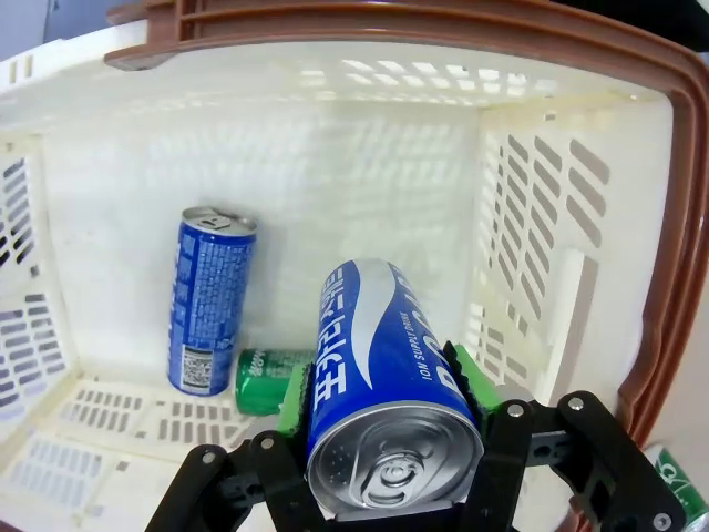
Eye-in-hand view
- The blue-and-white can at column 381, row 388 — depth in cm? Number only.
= 10.1
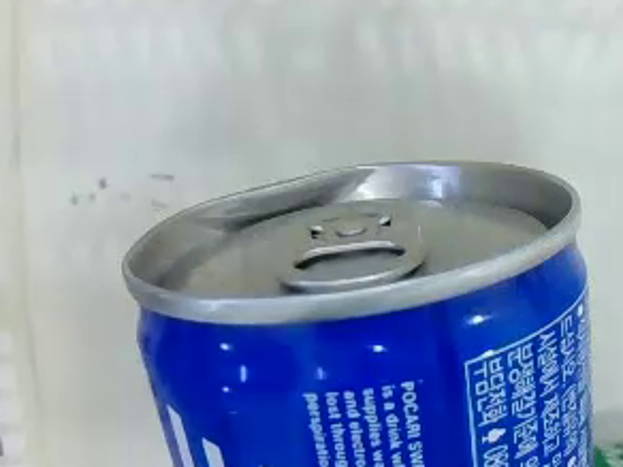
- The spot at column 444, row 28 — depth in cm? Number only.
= 24.2
